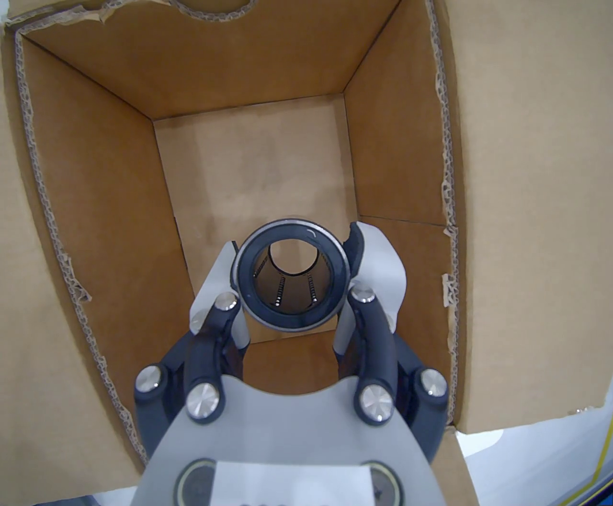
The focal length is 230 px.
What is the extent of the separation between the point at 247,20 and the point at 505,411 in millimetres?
311

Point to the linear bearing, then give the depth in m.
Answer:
(244, 277), 0.097 m

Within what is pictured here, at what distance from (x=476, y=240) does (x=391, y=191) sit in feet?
0.270

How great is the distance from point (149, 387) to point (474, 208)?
0.167 metres

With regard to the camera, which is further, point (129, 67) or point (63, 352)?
point (129, 67)

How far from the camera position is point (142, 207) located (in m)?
0.207

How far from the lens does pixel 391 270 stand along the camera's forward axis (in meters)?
0.089

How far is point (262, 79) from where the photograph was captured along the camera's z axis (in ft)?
0.653

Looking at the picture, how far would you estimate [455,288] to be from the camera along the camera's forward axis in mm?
139

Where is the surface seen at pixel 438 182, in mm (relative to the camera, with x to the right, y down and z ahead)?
(85, -38, 135)

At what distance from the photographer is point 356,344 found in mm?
74

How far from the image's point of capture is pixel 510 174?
11.7cm

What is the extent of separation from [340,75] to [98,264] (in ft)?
0.836

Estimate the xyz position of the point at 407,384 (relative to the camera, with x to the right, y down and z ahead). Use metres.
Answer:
(0.034, 0.043, 0.068)

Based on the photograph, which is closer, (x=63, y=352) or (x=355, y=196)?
(x=63, y=352)

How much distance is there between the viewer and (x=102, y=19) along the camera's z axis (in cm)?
10.7

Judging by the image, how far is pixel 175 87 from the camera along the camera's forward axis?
190 millimetres

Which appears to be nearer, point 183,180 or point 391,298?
point 391,298
